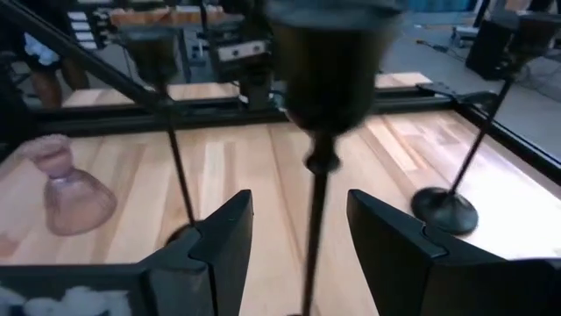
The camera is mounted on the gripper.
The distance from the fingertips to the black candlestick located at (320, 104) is 5 centimeters.
